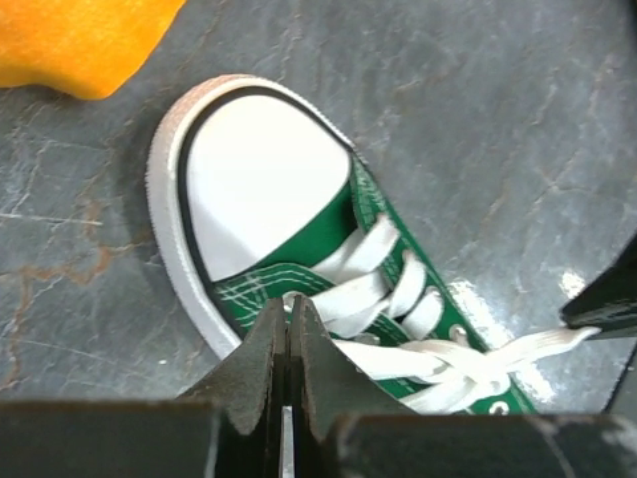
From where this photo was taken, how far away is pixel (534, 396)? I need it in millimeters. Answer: 311 millimeters from the camera.
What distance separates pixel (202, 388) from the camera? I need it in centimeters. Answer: Approximately 8.4 centimeters.
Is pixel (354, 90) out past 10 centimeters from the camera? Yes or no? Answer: yes
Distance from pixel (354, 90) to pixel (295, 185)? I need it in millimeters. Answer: approx 88 millimeters
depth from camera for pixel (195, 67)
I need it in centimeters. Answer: Somewhere near 20.6 centimeters.
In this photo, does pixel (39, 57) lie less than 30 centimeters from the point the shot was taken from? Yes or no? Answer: yes
